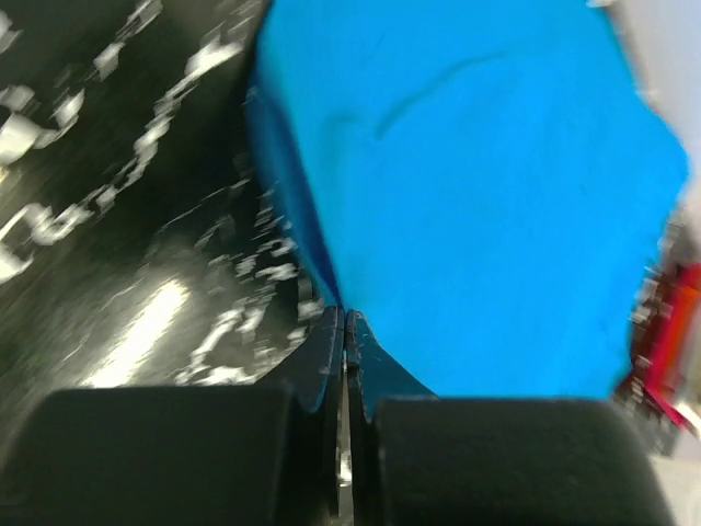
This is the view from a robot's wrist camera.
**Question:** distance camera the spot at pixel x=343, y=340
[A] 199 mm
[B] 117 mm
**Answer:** [B]

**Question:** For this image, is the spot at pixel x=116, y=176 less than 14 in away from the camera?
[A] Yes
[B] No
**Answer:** [A]

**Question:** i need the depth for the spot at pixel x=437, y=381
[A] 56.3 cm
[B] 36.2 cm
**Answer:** [B]

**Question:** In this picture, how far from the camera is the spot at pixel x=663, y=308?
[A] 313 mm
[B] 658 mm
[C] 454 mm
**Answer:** [B]

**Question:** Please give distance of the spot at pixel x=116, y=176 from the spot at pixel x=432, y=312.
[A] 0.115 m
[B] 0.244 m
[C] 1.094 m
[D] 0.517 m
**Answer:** [B]

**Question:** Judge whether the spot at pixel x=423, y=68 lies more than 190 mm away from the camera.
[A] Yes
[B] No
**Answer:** [A]

